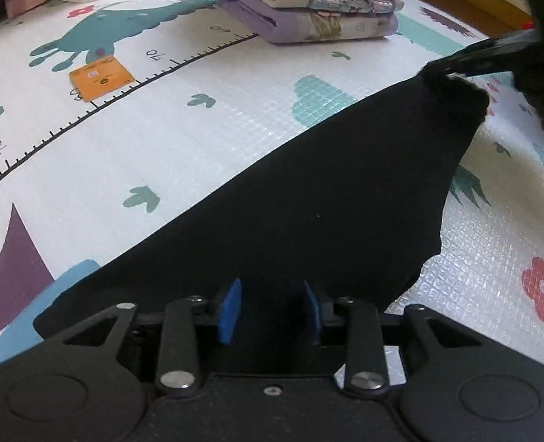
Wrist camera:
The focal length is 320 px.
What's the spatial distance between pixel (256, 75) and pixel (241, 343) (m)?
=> 0.262 m
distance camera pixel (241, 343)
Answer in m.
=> 0.145 m
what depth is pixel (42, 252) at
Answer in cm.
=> 17.4 cm
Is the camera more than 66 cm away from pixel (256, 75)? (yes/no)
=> no
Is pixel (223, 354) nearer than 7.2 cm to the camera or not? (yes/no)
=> no
